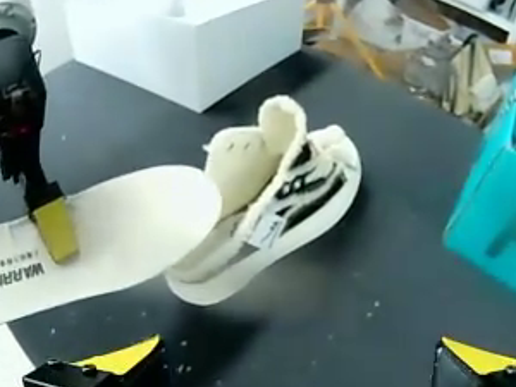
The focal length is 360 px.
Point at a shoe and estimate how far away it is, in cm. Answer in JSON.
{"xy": [289, 181], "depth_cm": 30.9}
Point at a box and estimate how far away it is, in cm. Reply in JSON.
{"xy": [162, 26], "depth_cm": 42.1}
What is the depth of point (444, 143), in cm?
53.4
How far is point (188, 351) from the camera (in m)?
0.296
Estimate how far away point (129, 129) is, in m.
0.468
